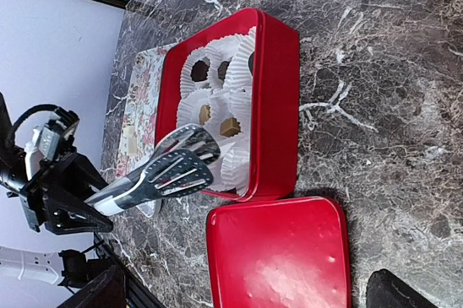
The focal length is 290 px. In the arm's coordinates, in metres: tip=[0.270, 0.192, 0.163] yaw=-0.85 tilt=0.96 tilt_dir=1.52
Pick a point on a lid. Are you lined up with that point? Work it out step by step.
Lid: pixel (278, 253)
Spot straight below the gripper: (388, 232)
Offset right in the image ≈ -0.112 m
Offset up in the image ≈ -0.028 m
Image right, in the arm's axes = (cos(yaw), sin(yaw)) = (cos(-0.85), sin(-0.85)) = (0.660, -0.751)
Image up, in the arm's axes = (-sin(yaw), cos(yaw)) = (0.751, 0.660)
Move = offset right × image right + offset up × image up = -0.112 × (0.660, -0.751) + (-0.028) × (0.751, 0.660) = (-0.095, 0.066) m
Goal = tip + move = (0.270, 0.192) + (-0.095, 0.066) = (0.175, 0.258) m
Distance to move = √((-0.095)² + 0.066²) = 0.116 m
Lined up (within 0.02 m)? 0.116 ≥ 0.02, so no
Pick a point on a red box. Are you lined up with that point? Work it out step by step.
Red box: pixel (275, 72)
Spot straight below the gripper: (388, 232)
Offset right in the image ≈ -0.081 m
Offset up in the image ≈ 0.141 m
Image right, in the arm's axes = (cos(yaw), sin(yaw)) = (cos(-0.85), sin(-0.85)) = (0.660, -0.751)
Image up, in the arm's axes = (-sin(yaw), cos(yaw)) = (0.751, 0.660)
Move = offset right × image right + offset up × image up = -0.081 × (0.660, -0.751) + 0.141 × (0.751, 0.660) = (0.052, 0.154) m
Goal = tip + move = (0.270, 0.192) + (0.052, 0.154) = (0.322, 0.346) m
Distance to move = √(0.052² + 0.154²) = 0.163 m
Lined up (within 0.02 m)? 0.163 ≥ 0.02, so no
